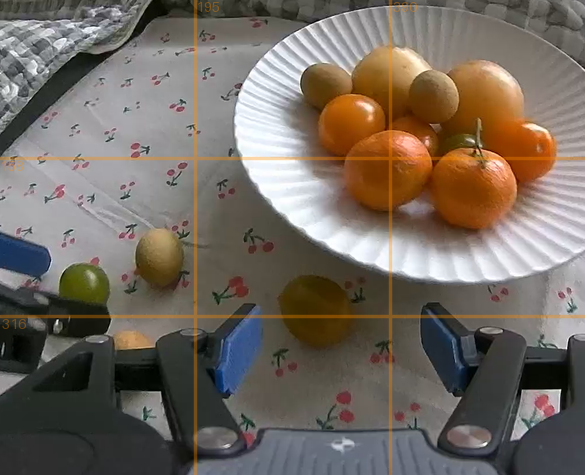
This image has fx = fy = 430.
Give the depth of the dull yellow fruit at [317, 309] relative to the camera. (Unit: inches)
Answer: The camera's distance to the dull yellow fruit at [317, 309] comes out to 6.9 inches.
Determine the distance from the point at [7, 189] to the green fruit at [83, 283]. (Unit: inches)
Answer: Measured point to point, the point at [7, 189] and the green fruit at [83, 283] are 5.8 inches apart.
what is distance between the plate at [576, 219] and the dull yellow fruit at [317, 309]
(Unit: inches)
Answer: The actual distance between the plate at [576, 219] and the dull yellow fruit at [317, 309] is close to 4.7 inches.
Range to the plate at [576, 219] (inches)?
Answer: The plate at [576, 219] sits 6.2 inches from the camera.
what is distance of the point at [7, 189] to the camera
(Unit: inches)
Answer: In this image, the depth of the point at [7, 189] is roughly 10.7 inches.
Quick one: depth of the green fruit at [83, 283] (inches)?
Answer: Relative to the camera, the green fruit at [83, 283] sits at a depth of 7.7 inches.
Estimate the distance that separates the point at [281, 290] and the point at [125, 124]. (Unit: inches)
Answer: As the crow flies, the point at [281, 290] to the point at [125, 124] is 7.0 inches.
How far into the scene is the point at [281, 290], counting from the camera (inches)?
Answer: The point at [281, 290] sits 8.0 inches from the camera.
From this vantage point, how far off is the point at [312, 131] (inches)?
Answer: The photo places the point at [312, 131] at a depth of 8.8 inches.
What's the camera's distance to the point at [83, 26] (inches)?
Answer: The range from the camera to the point at [83, 26] is 12.7 inches.
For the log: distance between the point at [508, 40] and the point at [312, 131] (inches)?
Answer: The point at [508, 40] and the point at [312, 131] sit about 5.9 inches from each other.
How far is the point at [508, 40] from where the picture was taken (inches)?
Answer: From the viewpoint of this photo, the point at [508, 40] is 9.3 inches away.
